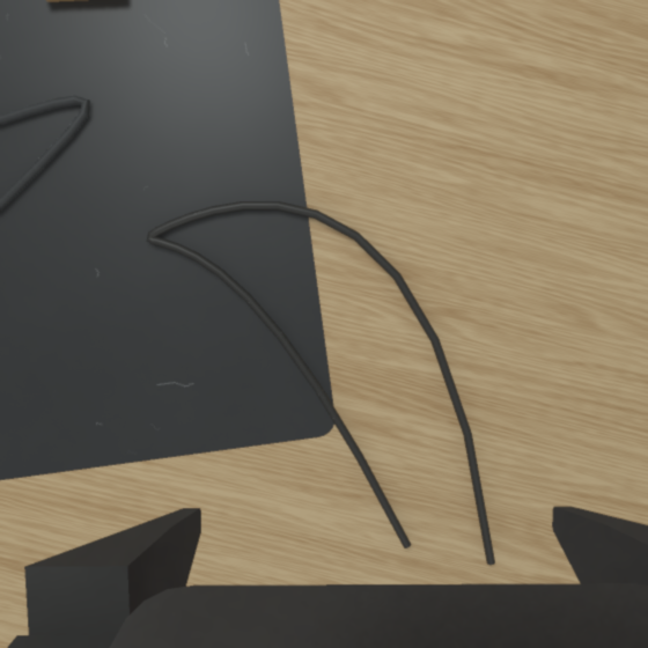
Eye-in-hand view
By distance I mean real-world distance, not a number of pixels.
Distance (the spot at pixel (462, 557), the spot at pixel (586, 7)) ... 13.4 inches
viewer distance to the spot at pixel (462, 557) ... 14.9 inches
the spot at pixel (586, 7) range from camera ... 13.7 inches
